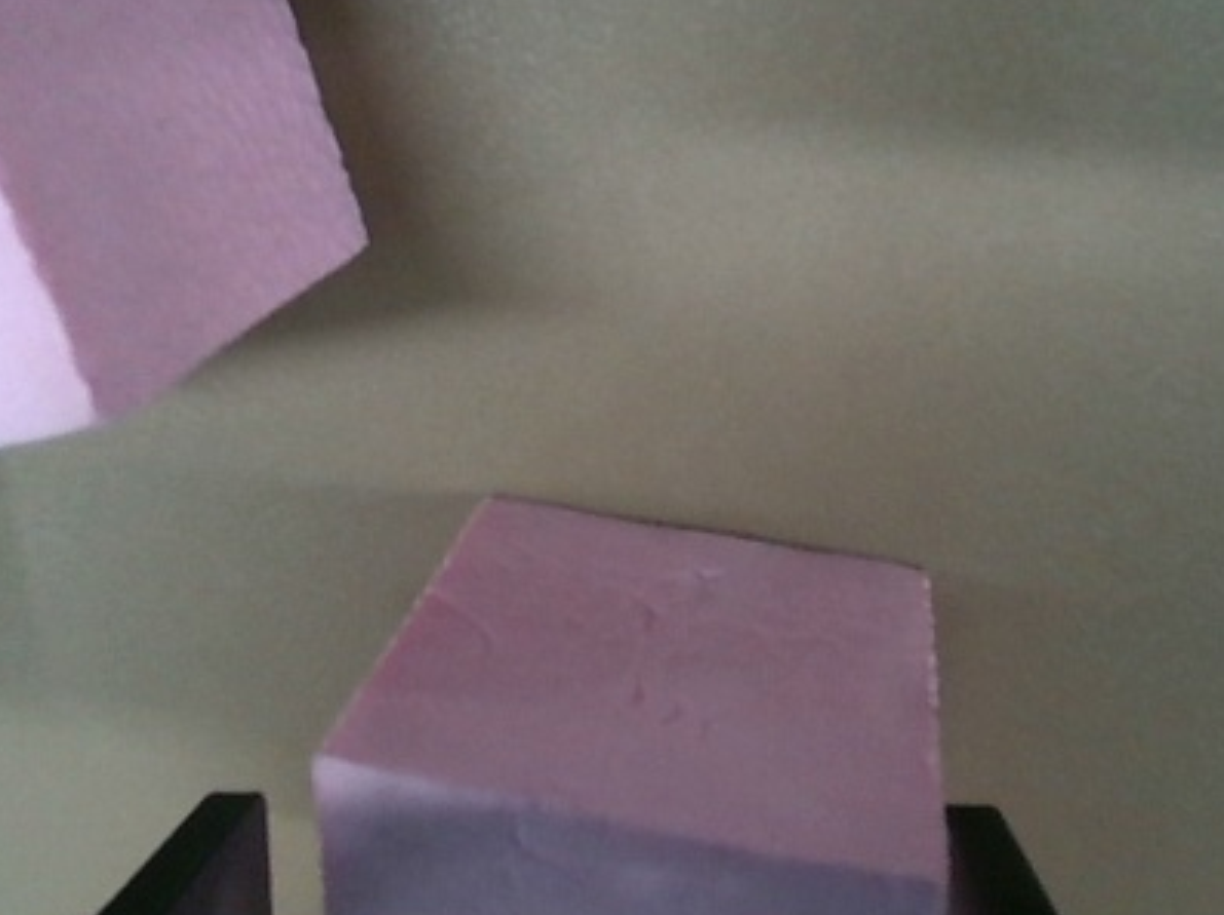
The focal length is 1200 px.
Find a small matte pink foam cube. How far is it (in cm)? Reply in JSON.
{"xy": [630, 790], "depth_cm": 11.9}
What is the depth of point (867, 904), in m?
0.114
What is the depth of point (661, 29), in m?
0.142
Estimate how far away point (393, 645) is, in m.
0.136
